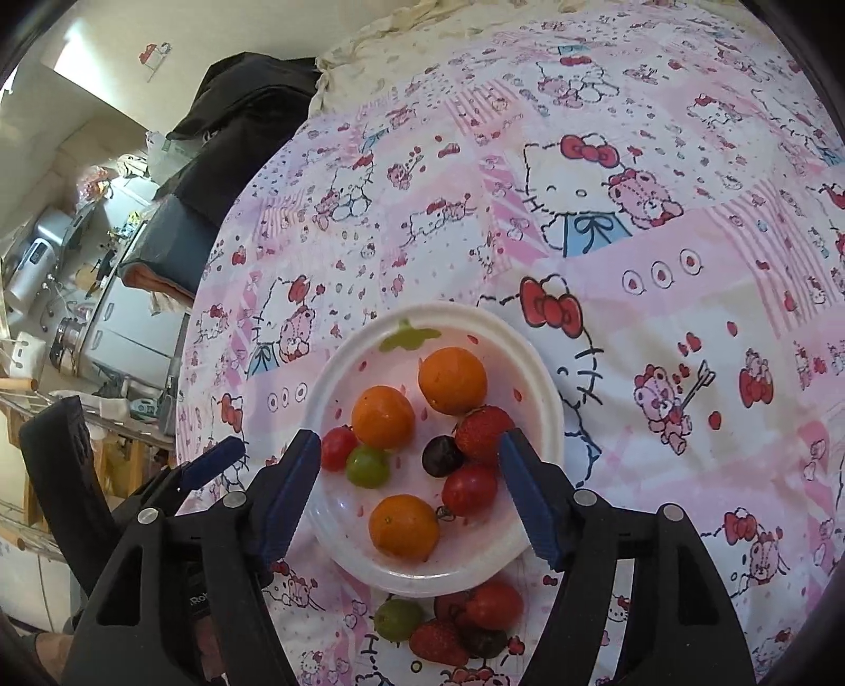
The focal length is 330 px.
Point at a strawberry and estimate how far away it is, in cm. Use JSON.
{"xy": [482, 427], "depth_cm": 17.7}
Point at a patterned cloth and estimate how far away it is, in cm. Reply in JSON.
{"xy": [644, 163], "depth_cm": 17.0}
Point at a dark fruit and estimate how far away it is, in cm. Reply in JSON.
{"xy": [441, 456], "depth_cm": 19.1}
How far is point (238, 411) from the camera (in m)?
0.310
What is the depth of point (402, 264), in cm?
27.5
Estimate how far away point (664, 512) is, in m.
0.058
